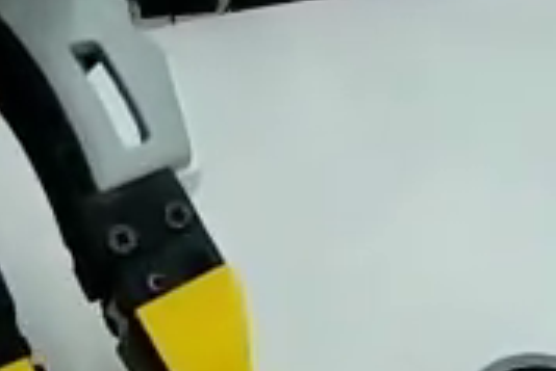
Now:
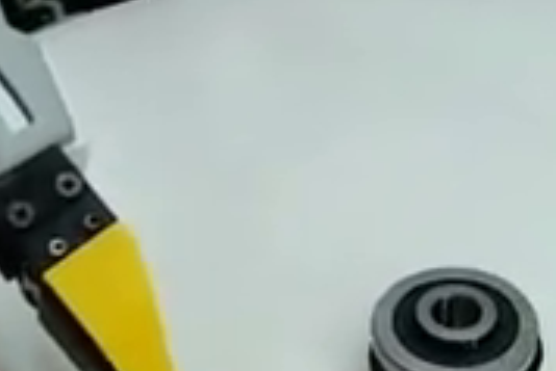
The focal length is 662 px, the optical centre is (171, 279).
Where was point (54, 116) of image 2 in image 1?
[172, 136]
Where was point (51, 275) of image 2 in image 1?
[144, 313]
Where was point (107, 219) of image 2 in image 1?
[214, 260]
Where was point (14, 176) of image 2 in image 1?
[119, 194]
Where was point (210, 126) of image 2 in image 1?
[300, 160]
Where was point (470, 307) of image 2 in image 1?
out of view
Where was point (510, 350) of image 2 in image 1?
out of view
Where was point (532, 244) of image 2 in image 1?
out of view
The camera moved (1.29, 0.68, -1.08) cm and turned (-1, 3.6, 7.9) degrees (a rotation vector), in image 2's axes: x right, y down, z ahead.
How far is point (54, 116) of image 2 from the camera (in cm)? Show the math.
In image 1: (172, 136)
Lens distortion: small
Without the rotation = (172, 136) rotated by (1, -3.6, -7.9) degrees = (110, 128)
Disparity in x = 110 - 54 = 56 px
Pixels from centre = 110 - 171 = -61 px
Depth = (focal length * move right - pixels from centre * move ahead) / disparity = (662 * 1.29 - (-61) * (-1.08)) / 56 = (853.98 - 65.88) / 56 = 788.1 / 56 = 14.1 cm
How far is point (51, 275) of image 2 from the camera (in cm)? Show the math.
In image 1: (144, 313)
Lens distortion: small
Without the rotation = (144, 313) rotated by (1, -3.6, -7.9) degrees = (107, 308)
Disparity in x = 107 - 51 = 56 px
Pixels from centre = 107 - 171 = -64 px
Depth = (focal length * move right - pixels from centre * move ahead) / disparity = (662 * 1.29 - (-64) * (-1.08)) / 56 = (853.98 - 69.12) / 56 = 784.86 / 56 = 14.0 cm
